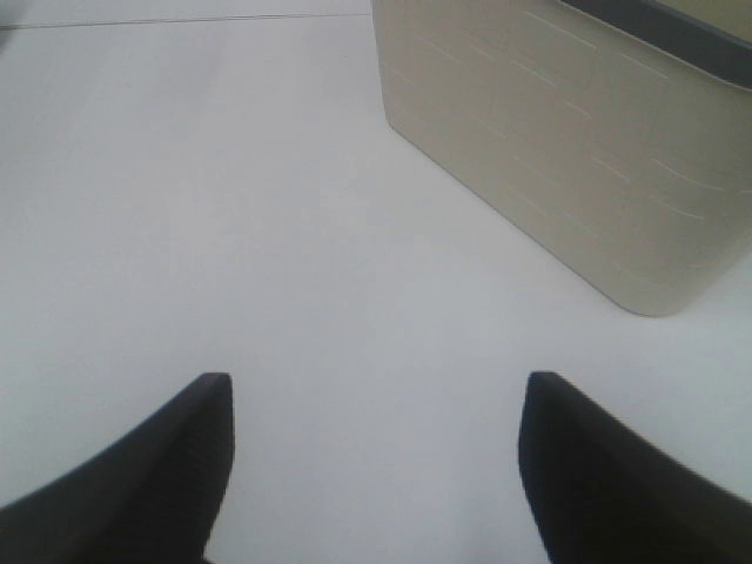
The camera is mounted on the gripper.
what's the in-plane offset to the beige bin at [564, 154] from the tool tip's line
Report lengths in millimeters. Return JSON. Use signs: + is right and down. -> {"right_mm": 122, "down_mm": -4}
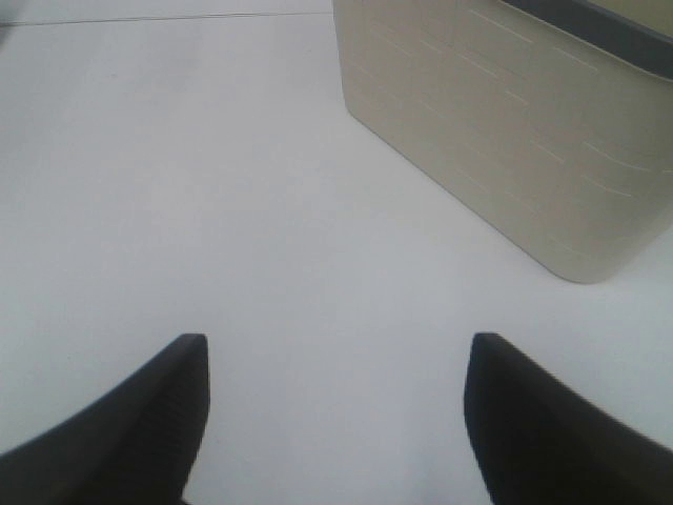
what's the in-plane offset to the beige bin at [515, 138] from the tool tip's line
Report lengths in millimeters. Return JSON. Use signs: + is right and down. -> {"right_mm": 127, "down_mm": -5}
